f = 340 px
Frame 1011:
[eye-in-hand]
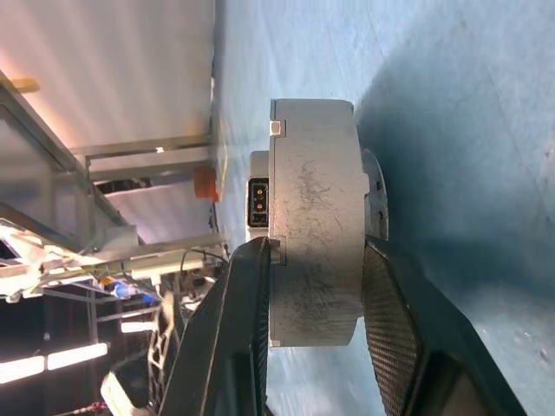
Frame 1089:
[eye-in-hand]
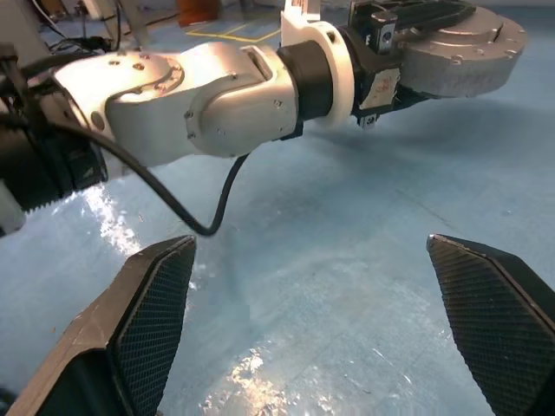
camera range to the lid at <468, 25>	20.9 centimeters
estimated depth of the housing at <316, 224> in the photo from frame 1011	9.1 centimeters
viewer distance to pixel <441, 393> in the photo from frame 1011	6.1 centimeters
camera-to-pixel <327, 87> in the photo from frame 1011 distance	18.3 centimeters
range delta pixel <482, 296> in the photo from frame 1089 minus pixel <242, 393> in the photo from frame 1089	-9.0 centimeters
